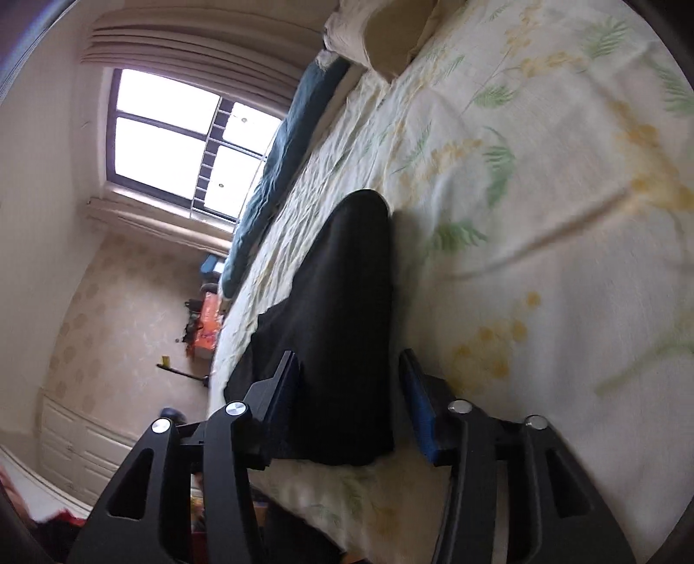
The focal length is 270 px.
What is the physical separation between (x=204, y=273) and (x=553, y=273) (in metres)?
2.44

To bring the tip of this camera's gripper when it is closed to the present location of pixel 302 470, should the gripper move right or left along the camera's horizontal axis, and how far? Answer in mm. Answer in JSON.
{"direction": "left", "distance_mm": 44}

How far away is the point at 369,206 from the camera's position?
6.35 inches

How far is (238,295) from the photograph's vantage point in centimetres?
123.1

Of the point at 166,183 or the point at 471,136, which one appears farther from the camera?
the point at 166,183

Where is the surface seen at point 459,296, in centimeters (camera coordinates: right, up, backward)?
(4.6, -0.2, -10.6)

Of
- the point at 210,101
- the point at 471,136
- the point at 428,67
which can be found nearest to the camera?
the point at 471,136

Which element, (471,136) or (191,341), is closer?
(471,136)

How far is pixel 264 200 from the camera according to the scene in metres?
0.86

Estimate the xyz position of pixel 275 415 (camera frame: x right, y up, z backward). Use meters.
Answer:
(-0.027, -0.044, -0.084)

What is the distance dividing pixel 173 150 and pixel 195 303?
1.38 metres

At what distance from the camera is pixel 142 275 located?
2.12m

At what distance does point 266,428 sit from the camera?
74 mm

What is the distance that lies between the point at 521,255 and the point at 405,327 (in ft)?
0.23

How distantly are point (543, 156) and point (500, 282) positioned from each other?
0.06m

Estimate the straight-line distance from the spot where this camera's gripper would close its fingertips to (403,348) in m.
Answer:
0.03

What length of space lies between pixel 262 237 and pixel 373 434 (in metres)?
1.04

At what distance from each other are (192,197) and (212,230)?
0.37m

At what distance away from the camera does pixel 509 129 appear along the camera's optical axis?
93 millimetres

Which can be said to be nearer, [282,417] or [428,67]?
[282,417]

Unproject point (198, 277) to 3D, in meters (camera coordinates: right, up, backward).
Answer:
(-1.592, 0.149, -2.453)

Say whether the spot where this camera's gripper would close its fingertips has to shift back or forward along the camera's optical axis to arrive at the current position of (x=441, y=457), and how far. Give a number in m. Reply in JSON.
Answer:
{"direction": "back", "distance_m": 0.064}

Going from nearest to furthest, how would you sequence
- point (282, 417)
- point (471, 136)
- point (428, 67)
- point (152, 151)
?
point (282, 417)
point (471, 136)
point (428, 67)
point (152, 151)

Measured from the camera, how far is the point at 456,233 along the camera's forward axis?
116mm

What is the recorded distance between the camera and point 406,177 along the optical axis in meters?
0.17

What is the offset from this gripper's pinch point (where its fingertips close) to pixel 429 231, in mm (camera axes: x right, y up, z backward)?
(41, 68, -6)

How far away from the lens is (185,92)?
3.902 feet
